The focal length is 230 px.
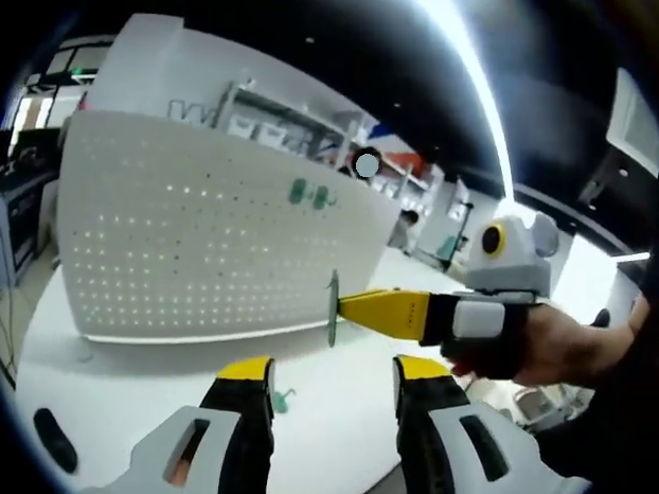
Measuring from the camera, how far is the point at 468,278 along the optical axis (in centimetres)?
17.3

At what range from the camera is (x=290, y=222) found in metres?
0.389

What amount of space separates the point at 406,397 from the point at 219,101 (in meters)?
2.951

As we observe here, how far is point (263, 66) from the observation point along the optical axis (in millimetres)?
2079

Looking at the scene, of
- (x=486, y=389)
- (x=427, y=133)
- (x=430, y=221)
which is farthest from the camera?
(x=430, y=221)

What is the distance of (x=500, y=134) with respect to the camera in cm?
220.5

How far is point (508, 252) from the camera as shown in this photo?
0.131 meters

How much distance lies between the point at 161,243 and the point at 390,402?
0.503 metres

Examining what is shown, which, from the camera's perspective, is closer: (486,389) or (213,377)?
(213,377)

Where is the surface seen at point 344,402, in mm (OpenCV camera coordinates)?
(28, 290, 349)

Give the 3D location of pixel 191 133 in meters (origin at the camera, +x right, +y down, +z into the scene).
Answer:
(-0.181, -0.150, 0.227)

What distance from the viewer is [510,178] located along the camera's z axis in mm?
3296

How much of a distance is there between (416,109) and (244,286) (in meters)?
3.756

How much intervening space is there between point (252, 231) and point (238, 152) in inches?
5.10

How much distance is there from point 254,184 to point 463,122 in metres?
3.820

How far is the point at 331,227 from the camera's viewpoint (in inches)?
17.81

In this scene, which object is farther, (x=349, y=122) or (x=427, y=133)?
(x=427, y=133)

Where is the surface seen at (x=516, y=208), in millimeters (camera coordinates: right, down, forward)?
(4534, -976, 4018)

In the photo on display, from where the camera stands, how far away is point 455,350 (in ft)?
0.374

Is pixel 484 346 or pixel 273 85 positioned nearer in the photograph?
pixel 484 346

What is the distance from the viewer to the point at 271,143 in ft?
6.774

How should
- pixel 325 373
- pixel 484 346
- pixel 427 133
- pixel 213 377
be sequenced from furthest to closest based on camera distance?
pixel 427 133, pixel 325 373, pixel 213 377, pixel 484 346

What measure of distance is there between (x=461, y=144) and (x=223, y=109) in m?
3.991
